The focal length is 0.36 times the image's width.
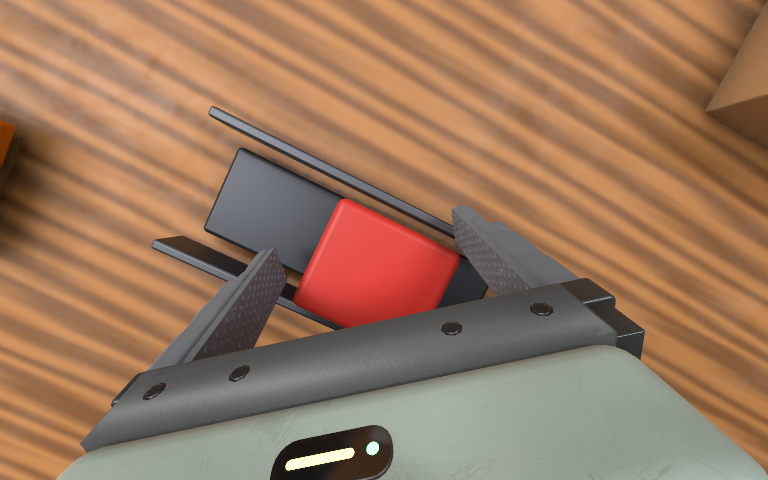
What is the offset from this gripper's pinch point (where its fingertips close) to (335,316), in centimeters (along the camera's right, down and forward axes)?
(-1.7, 4.1, -1.5)

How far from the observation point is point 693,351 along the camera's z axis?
275mm

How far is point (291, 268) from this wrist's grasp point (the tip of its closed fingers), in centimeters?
7.4

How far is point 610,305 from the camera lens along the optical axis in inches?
3.08

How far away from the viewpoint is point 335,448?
0.046m

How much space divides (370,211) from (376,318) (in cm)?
6.2

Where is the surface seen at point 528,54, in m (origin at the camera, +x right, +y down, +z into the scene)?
(0.118, -0.152, 0.240)

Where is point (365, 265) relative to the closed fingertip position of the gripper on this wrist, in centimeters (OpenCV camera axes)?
(0.0, 1.1, -1.7)

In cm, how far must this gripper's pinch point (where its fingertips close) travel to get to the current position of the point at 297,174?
8.2

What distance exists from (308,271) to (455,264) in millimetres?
85

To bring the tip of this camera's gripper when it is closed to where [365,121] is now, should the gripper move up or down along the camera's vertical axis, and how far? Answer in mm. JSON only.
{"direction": "up", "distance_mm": 100}

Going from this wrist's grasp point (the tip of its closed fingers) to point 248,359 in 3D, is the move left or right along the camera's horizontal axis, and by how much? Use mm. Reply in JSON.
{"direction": "left", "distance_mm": 23}

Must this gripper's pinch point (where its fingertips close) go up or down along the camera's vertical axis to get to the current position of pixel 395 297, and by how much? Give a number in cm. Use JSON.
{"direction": "down", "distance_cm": 3.0}

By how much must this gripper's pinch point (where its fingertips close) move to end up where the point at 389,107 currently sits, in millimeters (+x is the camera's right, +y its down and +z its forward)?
(15, -111, 54)

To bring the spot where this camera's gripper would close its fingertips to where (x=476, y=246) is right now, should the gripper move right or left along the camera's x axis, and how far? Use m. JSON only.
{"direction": "right", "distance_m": 0.056}

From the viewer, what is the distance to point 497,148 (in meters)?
0.247

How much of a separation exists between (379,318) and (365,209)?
0.210 ft

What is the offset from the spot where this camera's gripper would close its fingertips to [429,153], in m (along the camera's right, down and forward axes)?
(0.049, -0.075, 0.059)

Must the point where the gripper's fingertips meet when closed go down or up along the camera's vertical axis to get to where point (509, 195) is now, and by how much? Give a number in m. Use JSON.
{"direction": "up", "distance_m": 0.041}

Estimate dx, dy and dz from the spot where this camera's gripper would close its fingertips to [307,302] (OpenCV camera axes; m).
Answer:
(-0.033, 0.033, -0.017)
